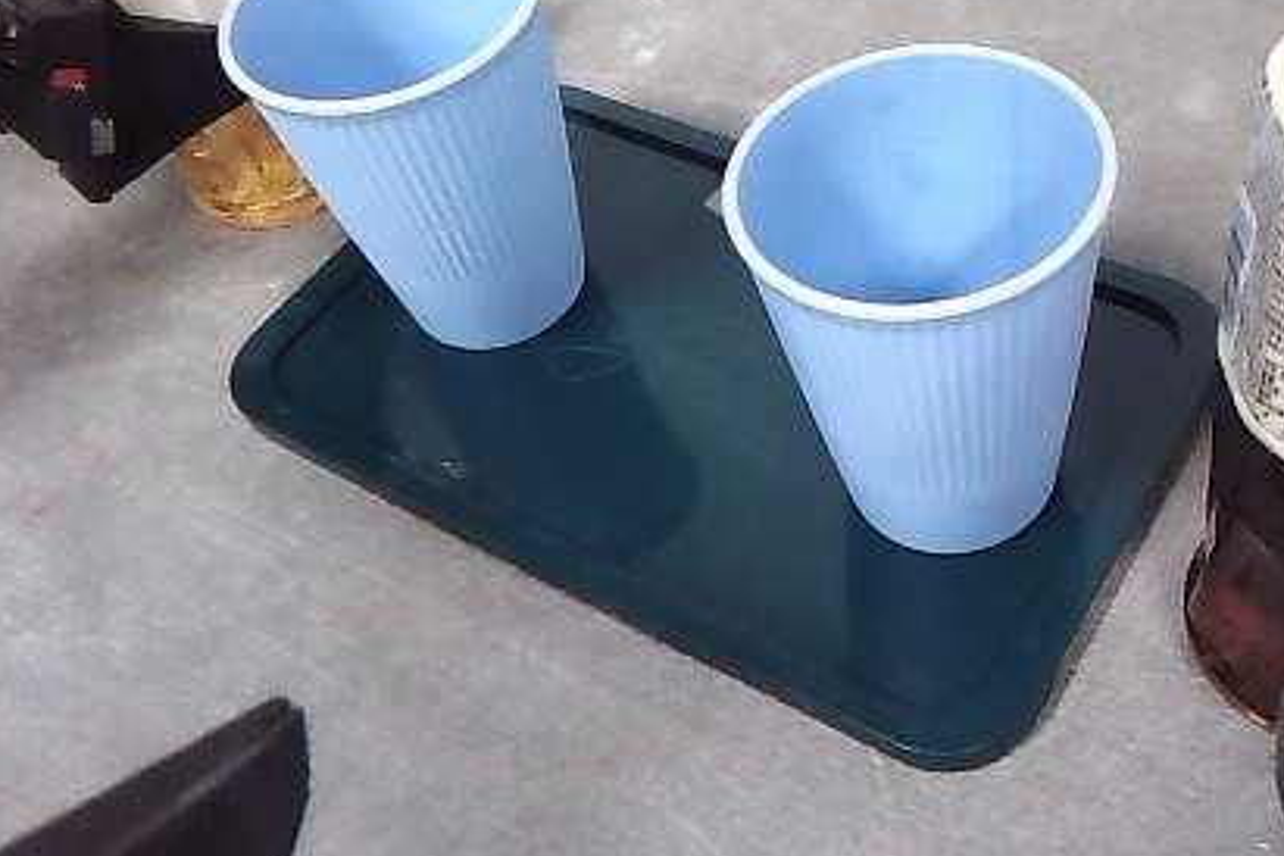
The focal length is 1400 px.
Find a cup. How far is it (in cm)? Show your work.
Pixel: (913, 195)
Endpoints: (856, 506), (945, 46)
Apparent size = sqrt((945 - 856)**2 + (506 - 46)**2) = 469 px
Physical size ~ 11.2 cm
Depth = focal length * physical size / apparent size = 1400 * 11.2 / 469 = 33.4 cm
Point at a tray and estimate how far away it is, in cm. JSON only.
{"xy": [635, 454], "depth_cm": 39.0}
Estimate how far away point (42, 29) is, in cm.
37.4
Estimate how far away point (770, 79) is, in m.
0.486
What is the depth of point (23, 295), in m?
0.471
